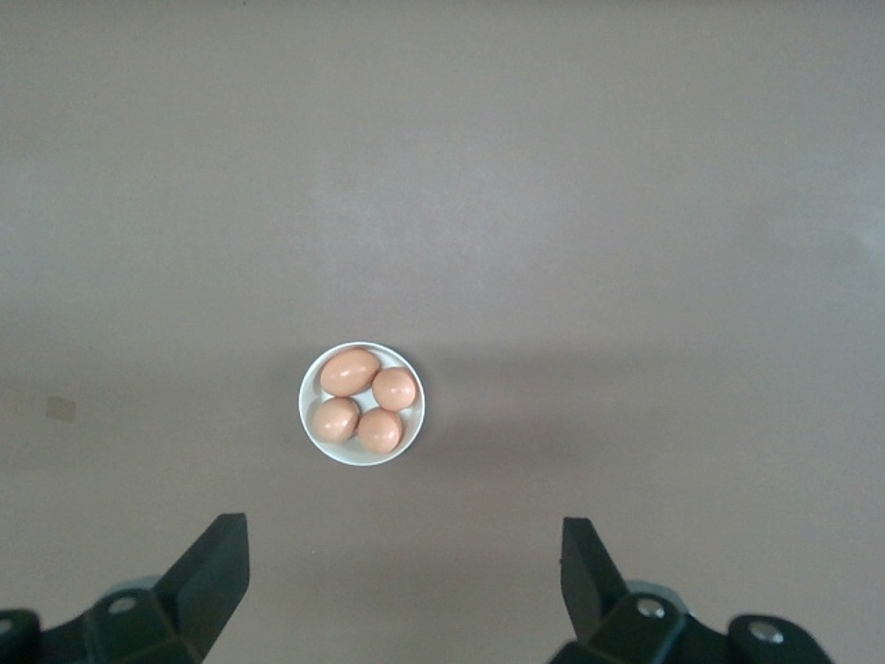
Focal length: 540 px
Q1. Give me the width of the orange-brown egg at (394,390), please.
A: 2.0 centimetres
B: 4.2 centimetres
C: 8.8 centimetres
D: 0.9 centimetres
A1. B

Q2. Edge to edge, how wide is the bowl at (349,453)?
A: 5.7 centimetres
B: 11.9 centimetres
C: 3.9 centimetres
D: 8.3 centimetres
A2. B

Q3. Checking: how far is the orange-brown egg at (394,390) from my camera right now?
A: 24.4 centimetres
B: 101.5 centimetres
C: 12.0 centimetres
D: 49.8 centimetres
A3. D

